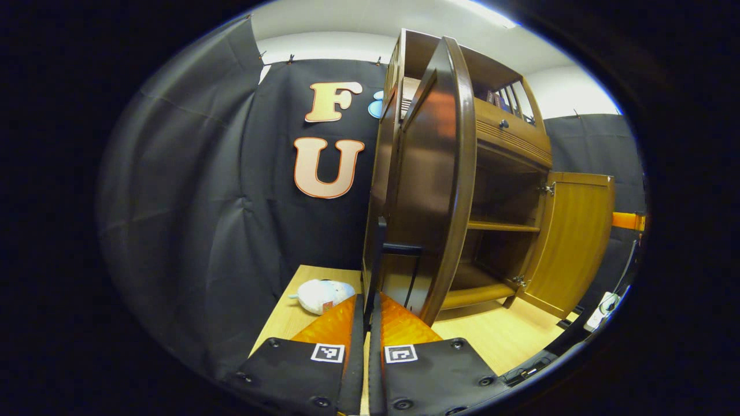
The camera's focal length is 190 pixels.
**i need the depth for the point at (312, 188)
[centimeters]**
79.2

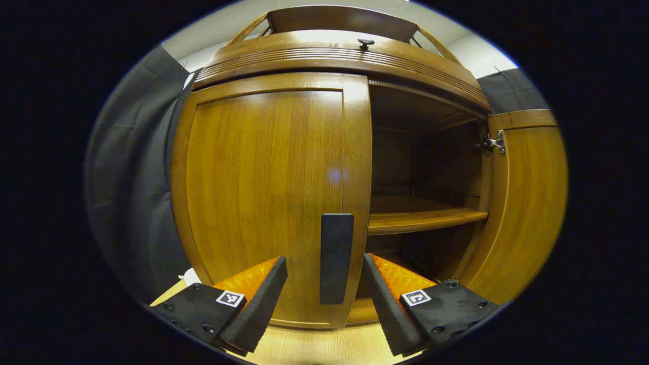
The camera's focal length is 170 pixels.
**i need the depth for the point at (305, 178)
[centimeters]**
17.9

